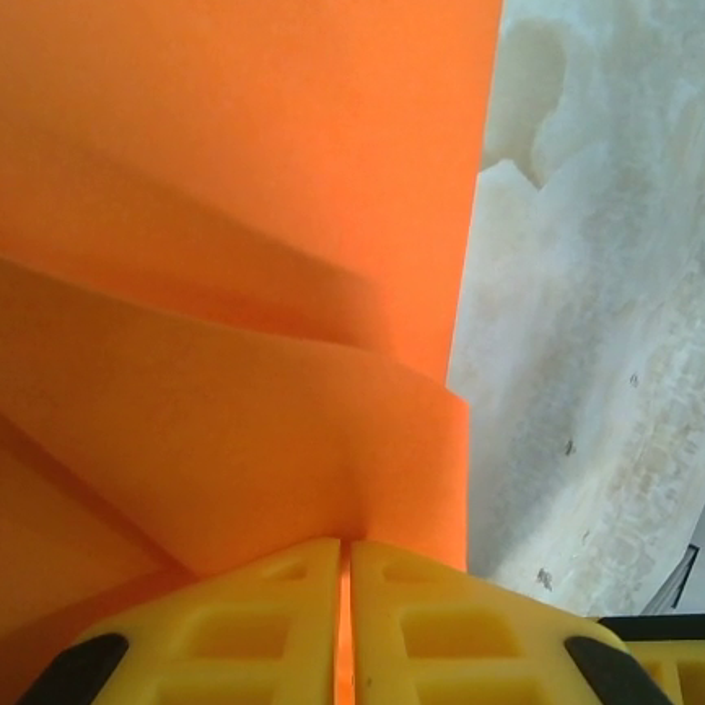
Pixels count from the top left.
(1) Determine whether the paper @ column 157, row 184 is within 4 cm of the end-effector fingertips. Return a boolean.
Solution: False
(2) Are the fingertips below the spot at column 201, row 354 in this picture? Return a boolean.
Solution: True
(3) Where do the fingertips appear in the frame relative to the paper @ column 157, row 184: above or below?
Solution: Below
